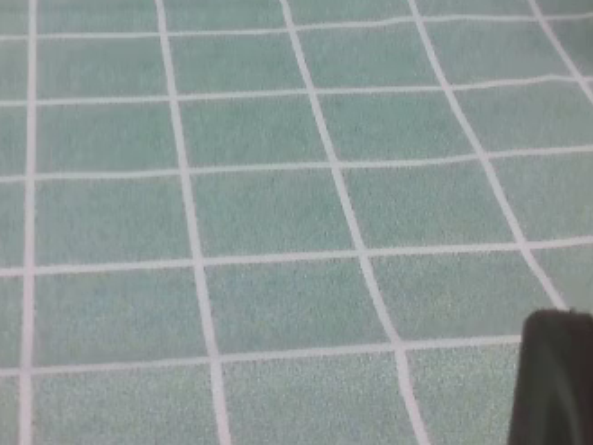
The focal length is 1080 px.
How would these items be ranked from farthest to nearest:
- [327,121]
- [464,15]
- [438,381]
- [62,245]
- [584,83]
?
[464,15] → [584,83] → [327,121] → [62,245] → [438,381]

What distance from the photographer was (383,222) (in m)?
0.317

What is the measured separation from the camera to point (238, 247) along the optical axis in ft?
1.001

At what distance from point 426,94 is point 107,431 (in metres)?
0.167

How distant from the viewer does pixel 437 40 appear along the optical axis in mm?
390

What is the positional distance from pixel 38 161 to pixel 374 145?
104mm

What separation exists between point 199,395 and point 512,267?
0.319 feet

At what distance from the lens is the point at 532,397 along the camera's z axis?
107mm

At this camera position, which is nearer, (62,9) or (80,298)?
(80,298)

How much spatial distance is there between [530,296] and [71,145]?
142 millimetres

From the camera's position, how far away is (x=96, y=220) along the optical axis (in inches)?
12.15

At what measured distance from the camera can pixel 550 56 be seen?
387mm

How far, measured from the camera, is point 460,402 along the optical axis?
272mm

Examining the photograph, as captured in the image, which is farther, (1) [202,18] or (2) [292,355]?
(1) [202,18]

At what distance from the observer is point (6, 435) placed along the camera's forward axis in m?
0.254

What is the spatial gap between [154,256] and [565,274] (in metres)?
0.112

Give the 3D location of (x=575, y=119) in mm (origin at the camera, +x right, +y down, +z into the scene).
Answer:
(89, -33, 360)

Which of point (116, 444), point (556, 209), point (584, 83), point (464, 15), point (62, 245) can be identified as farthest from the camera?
point (464, 15)

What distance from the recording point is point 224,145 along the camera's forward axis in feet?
1.109

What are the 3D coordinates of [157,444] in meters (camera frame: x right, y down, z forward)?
(-0.032, 0.052, 0.255)

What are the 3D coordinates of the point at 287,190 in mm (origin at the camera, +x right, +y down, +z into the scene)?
(-3, -10, 325)

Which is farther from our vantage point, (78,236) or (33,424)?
(78,236)

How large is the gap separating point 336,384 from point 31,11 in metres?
0.195
